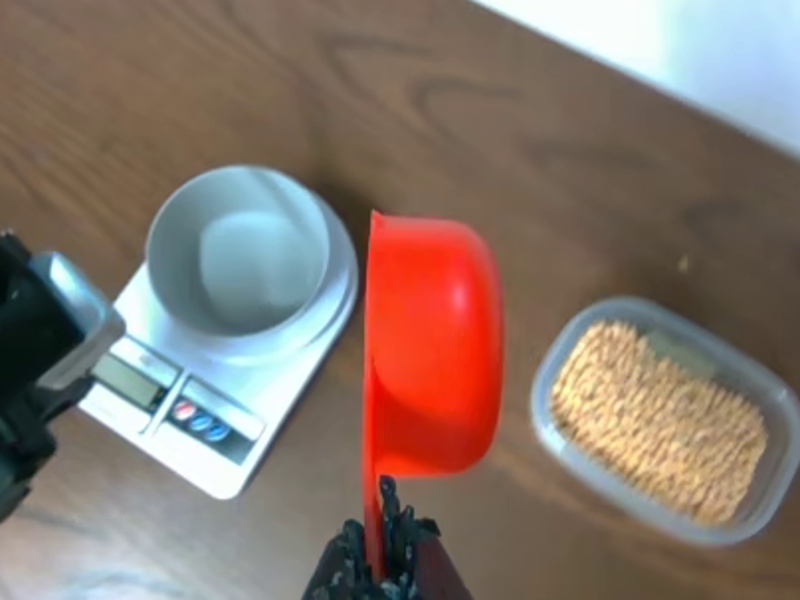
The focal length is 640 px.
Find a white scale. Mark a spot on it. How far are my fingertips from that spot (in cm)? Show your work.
Where the fingertips would meet: pixel (362, 587), depth: about 9.5 cm
White scale: pixel (197, 393), depth: about 45.9 cm
Ahead = object depth - fingertip depth = 45.9 - 9.5 = 36.4 cm
Right of the fingertips: about -11.9 cm
Down from the fingertips: about -0.5 cm
Distance = sqrt(ahead^2 + right^2 + down^2) = sqrt(36.4^2 + (-11.9)^2 + (-0.5)^2) = 38.3 cm
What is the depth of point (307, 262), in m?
0.453
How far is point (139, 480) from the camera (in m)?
0.465
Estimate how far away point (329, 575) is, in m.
0.085
